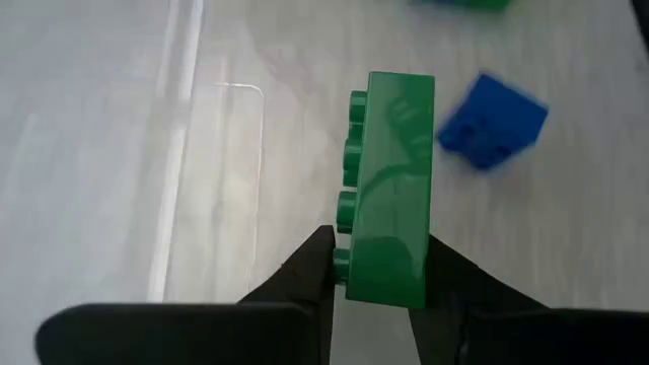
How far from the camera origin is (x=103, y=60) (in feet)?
0.500

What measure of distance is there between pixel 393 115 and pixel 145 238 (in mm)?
107

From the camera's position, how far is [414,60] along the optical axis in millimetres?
173

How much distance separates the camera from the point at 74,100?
0.474ft

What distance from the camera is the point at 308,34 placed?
17.1 cm

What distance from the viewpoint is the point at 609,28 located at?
0.200 meters

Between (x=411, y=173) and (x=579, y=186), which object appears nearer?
(x=411, y=173)

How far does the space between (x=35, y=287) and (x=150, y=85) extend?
3.67 inches

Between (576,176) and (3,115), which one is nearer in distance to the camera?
(3,115)

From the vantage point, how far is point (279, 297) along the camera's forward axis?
0.061 m

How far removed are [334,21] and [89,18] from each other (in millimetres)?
121

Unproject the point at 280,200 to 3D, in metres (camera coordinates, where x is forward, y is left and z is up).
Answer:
(0.141, 0.020, -0.006)

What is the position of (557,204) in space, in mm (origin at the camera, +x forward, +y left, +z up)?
(156, -111, -9)

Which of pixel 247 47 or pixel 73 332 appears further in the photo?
pixel 247 47

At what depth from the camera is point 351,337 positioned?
0.416 feet

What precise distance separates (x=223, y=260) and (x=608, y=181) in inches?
7.45

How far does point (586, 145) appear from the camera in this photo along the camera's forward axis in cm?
16.9

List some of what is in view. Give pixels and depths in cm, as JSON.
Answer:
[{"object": "small blue block", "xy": [492, 121], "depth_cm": 12.9}, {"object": "long green block", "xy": [390, 188], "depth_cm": 8.8}]
